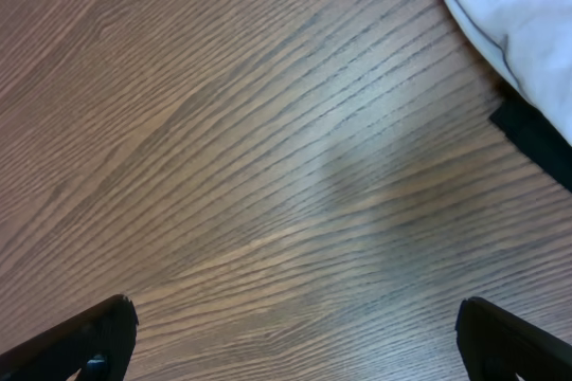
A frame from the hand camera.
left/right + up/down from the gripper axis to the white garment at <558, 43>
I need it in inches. right: 4.7, up: 2.6
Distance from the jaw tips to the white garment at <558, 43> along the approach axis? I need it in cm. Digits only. 9.8
